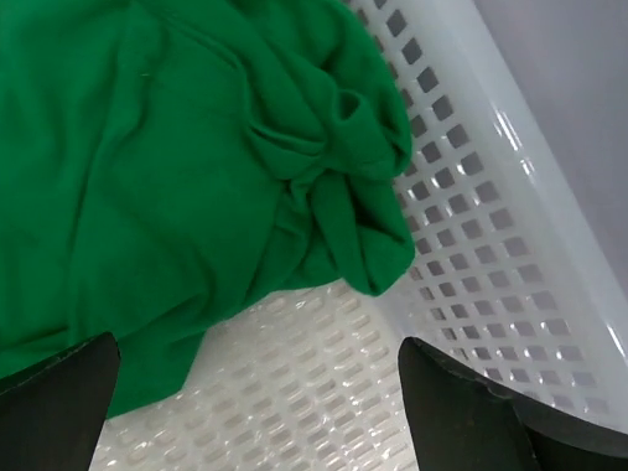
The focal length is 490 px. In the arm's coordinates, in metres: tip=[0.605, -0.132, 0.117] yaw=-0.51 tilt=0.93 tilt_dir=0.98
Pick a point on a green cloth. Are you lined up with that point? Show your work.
Green cloth: at (123, 162)
Going straight down, the gripper lands at: (246, 335)
Gap right in the picture ≈ -0.050 m
Gap up in the picture ≈ 0.068 m
Picture right, in the arm's axes = (cos(yaw), sin(yaw)) = (cos(-0.51), sin(-0.51)) = (0.873, -0.488)
Picture up, in the arm's axes = (-sin(yaw), cos(yaw)) = (0.488, 0.873)
Move = gap right × picture right + gap up × picture up = -0.050 × (0.873, -0.488) + 0.068 × (0.488, 0.873) = (-0.010, 0.084) m
Target = tip + move = (0.605, -0.132) + (-0.010, 0.084) = (0.595, -0.048) m
Length of the move = √((-0.010)² + 0.084²) = 0.085 m
Lined up (within 0.02 m)? 0.085 ≥ 0.02, so no
